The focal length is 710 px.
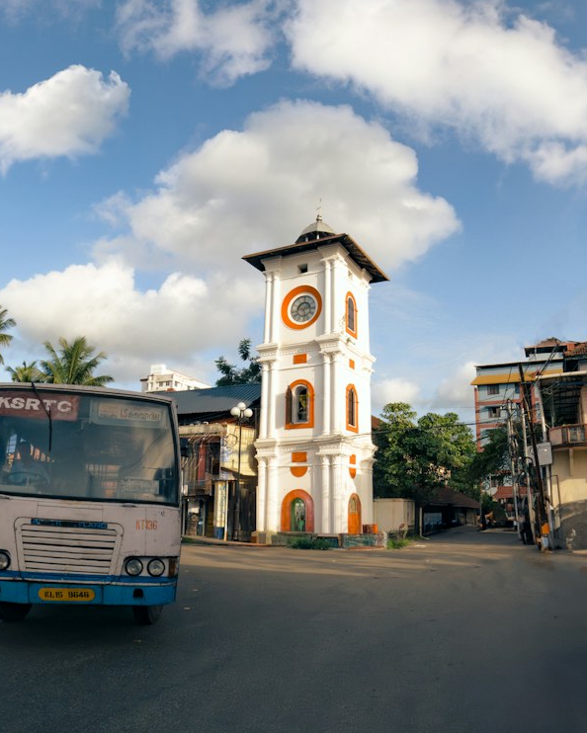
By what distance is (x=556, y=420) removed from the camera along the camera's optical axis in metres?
37.8

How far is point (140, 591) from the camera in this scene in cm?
735

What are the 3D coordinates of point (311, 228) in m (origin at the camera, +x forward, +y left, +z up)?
(41.05, -1.04, 7.84)

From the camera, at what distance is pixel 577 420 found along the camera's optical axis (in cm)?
3497

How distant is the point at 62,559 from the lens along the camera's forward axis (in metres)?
7.17

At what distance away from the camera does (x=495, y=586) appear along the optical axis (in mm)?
14879

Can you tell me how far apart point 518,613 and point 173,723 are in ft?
23.3

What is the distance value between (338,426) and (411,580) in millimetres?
19364

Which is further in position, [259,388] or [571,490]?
[259,388]

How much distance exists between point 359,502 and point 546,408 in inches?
436

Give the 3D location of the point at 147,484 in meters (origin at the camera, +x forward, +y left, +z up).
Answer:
(7.82, 1.63, -1.33)

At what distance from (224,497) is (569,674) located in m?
32.6

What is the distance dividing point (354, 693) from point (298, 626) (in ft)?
11.4

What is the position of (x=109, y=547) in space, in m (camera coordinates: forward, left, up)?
(7.26, 1.92, -1.90)

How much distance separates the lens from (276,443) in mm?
37140

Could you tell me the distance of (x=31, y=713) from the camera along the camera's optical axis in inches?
210

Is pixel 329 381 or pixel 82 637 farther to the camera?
pixel 329 381

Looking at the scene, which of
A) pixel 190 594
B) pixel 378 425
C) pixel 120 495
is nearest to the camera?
pixel 120 495

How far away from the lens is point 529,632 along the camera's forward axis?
9.08 m

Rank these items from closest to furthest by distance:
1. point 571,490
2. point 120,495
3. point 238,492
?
1. point 120,495
2. point 571,490
3. point 238,492

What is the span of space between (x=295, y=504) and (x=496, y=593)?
904 inches

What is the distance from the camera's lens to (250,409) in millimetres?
40639
